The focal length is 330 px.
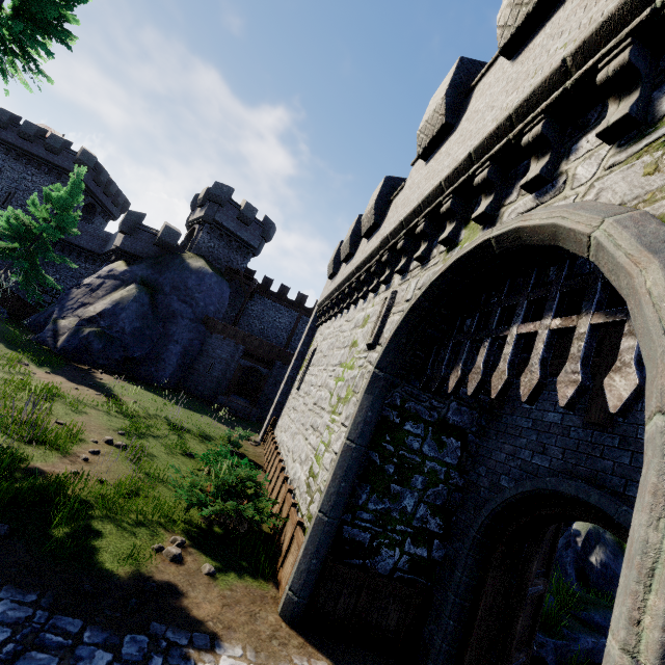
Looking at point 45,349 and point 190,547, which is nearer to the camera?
point 190,547

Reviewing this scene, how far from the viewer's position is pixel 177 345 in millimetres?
23688

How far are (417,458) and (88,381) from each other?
54.1ft

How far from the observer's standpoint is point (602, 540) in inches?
541

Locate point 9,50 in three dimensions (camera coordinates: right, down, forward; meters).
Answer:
(-14.51, -12.69, 14.95)

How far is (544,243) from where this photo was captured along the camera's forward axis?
3582mm

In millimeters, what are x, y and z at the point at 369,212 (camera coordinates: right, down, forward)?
(1301, -4233, 11727)

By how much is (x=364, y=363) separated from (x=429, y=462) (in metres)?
2.60

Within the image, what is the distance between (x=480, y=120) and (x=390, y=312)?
4046 millimetres

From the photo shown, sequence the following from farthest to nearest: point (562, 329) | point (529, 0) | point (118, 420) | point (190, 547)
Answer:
point (118, 420) > point (190, 547) > point (529, 0) > point (562, 329)

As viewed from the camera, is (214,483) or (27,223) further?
(27,223)

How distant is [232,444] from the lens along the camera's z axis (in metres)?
14.3

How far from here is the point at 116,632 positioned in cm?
421

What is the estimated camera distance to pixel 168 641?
14.4 ft

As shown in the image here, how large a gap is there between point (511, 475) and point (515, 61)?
712 cm

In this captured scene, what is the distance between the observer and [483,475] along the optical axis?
6492 millimetres

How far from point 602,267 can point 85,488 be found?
9.49 m

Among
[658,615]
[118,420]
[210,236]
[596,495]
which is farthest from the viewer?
[210,236]

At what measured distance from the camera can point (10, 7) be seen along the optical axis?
14500 mm

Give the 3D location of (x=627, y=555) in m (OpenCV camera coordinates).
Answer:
(1.61, 1.22, 1.82)

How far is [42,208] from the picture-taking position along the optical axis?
76.4ft

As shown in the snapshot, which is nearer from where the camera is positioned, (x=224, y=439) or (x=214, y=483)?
(x=214, y=483)

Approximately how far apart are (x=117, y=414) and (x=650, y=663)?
1549cm
